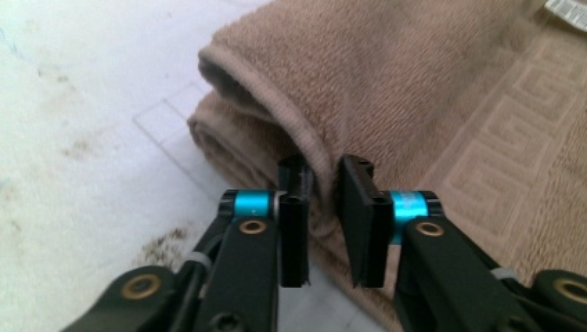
Input: Can you tell me whether the spot at pixel (x=395, y=227) or the spot at pixel (x=553, y=195) is closer to the camera?
Output: The spot at pixel (x=395, y=227).
Input: Can you tell me whether the spot at pixel (x=197, y=28) or the mat located at (x=83, y=139) is closer to the camera?
Output: The mat located at (x=83, y=139).
Input: Can you tell me whether the spot at pixel (x=478, y=79) or the spot at pixel (x=413, y=259) is closer to the camera?
Output: The spot at pixel (x=413, y=259).
Input: Can you tell me whether the spot at pixel (x=482, y=132) or the spot at pixel (x=262, y=222) is closer to the camera?
Output: The spot at pixel (x=262, y=222).
Input: Distance from the spot at pixel (x=482, y=132) to the mat located at (x=83, y=139)?
Output: 20.6 centimetres.
